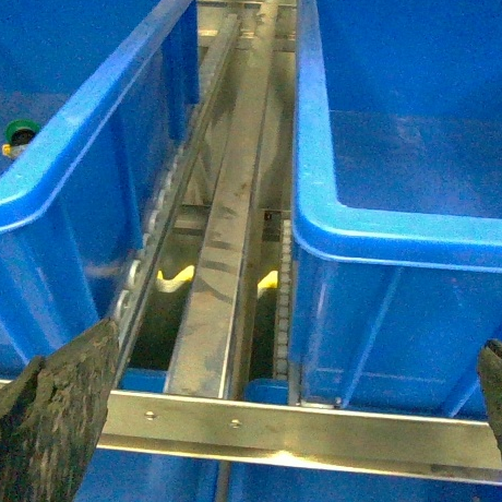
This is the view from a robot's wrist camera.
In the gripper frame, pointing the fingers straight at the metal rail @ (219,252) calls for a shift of 4.0 cm to the left and 12.3 cm down.
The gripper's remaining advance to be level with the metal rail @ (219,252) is 24.2 cm.
